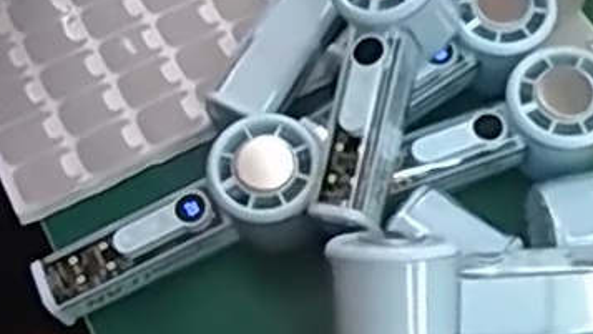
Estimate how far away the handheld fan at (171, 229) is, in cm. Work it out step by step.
Edges: (33, 266), (323, 163)
True span ≈ 15.5 cm
Apparent span = sqrt((323 - 33)^2 + (266 - 163)^2) = 308 px
Focal length ≈ 940 px
Distance = focal length * true span / apparent span = 940 * 15.5 / 308 = 47.3 cm
